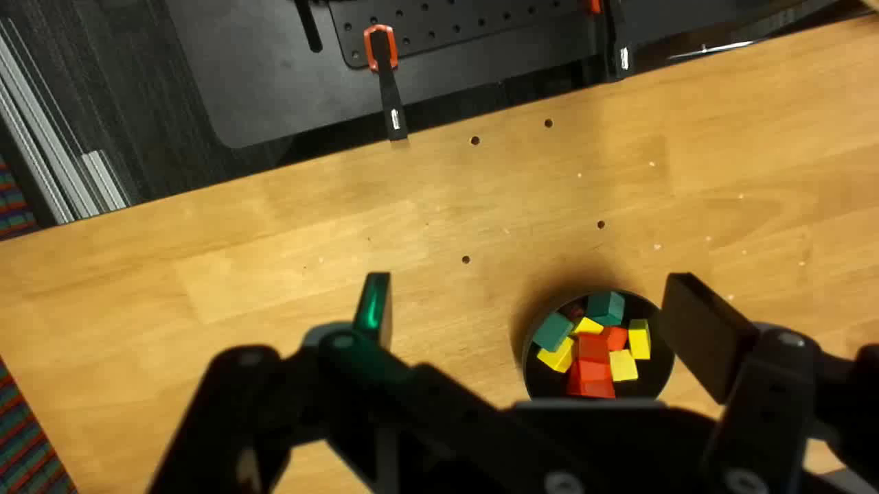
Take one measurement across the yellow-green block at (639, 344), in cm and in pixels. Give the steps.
Physical size ~ 4.5 cm
Opposite edges: (639, 319), (639, 359)
Size in pixels = 359 - 319 = 40 px
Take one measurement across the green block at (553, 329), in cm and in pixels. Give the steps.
Physical size ~ 4.4 cm
Opposite edges: (541, 347), (563, 316)
Size in pixels = sqrt((563 - 541)**2 + (347 - 316)**2) = 38 px
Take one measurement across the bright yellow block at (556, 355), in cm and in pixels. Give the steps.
Physical size ~ 4.1 cm
Opposite edges: (549, 366), (569, 338)
Size in pixels = sqrt((569 - 549)**2 + (366 - 338)**2) = 34 px
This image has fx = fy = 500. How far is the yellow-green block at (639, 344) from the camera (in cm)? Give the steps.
Distance = focal length * physical size / size in pixels = 500 * 4.5 / 40 = 56.2 cm
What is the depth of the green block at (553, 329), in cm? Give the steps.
Distance = focal length * physical size / size in pixels = 500 * 4.4 / 38 = 57.9 cm
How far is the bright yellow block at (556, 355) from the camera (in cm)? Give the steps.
Distance = focal length * physical size / size in pixels = 500 * 4.1 / 34 = 60.3 cm
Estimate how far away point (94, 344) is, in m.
0.560
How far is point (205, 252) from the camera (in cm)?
54.2
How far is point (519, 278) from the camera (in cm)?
57.9
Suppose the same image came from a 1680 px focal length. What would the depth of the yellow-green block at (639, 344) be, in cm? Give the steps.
Distance = focal length * physical size / size in pixels = 1680 * 4.5 / 40 = 189.0 cm
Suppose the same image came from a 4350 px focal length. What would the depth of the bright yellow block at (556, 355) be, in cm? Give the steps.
Distance = focal length * physical size / size in pixels = 4350 * 4.1 / 34 = 524.6 cm
